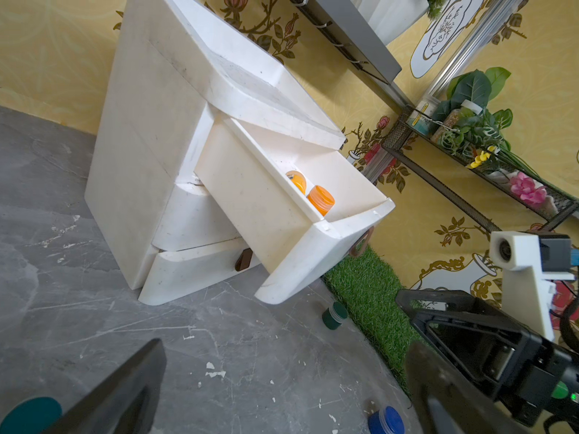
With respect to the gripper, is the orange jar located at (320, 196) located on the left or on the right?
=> Right for the orange jar located at (320, 196).
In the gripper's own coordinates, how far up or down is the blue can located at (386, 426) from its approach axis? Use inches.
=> Shift 11.3 inches down.
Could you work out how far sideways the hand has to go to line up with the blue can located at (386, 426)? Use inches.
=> 5.3 inches right, approximately.
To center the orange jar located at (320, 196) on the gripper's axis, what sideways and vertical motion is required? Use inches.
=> Shift 2.2 inches right and 2.0 inches down.
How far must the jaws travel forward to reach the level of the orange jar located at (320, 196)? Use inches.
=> 10.4 inches ahead.
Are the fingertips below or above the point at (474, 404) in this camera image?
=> The fingertips appear above the point at (474, 404) in the camera image.
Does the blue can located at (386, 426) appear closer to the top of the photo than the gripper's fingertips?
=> No.
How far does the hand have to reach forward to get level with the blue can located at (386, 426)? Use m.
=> 0.105 meters forward.
